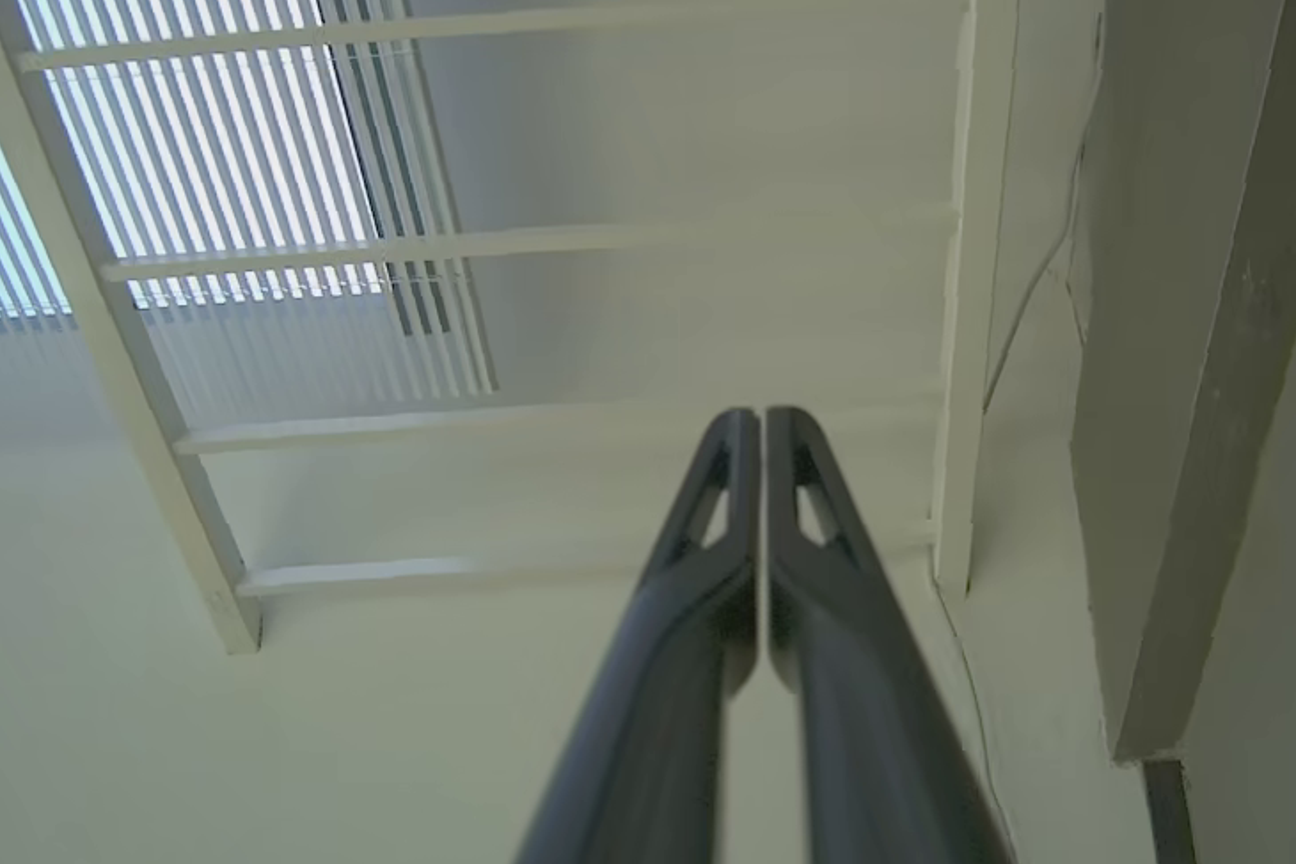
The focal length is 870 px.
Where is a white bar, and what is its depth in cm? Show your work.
Pixel: (533, 240)
Endpoints: (100, 270), (956, 217)
Span in the image = sqrt((956 - 100)^2 + (270 - 217)^2) = 858 px
Physical span: about 84.0 cm
Distance = focal length * physical span / span in the image = 870 * 84.0 / 858 = 85.2 cm
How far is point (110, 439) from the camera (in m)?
1.171
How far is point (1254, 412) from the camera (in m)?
0.761
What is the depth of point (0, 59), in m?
0.726
